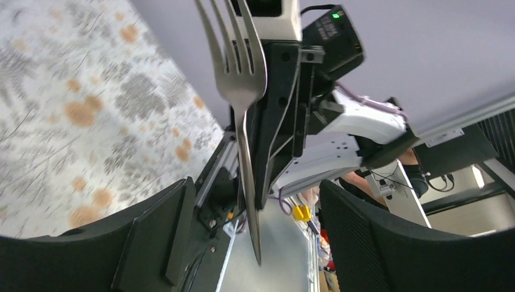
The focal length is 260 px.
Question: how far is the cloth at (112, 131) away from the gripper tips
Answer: Approximately 15.8 in

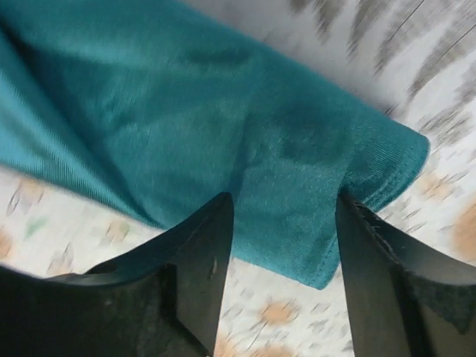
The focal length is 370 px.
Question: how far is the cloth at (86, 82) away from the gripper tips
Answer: Approximately 3.4 in

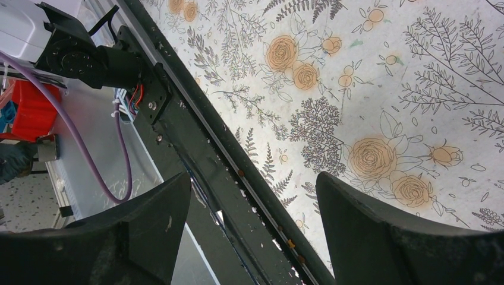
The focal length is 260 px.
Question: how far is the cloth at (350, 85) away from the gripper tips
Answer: Approximately 6.0 in

